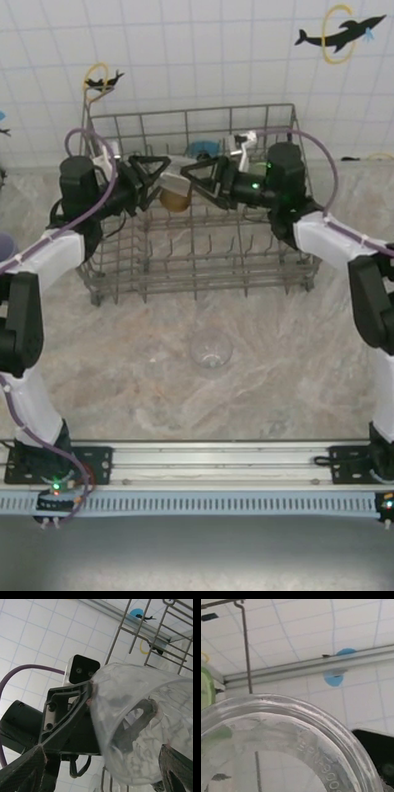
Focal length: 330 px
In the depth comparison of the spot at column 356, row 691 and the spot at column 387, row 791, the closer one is the spot at column 387, row 791.
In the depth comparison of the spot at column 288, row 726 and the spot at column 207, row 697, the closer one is the spot at column 288, row 726.
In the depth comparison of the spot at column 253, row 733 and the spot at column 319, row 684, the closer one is the spot at column 253, row 733.
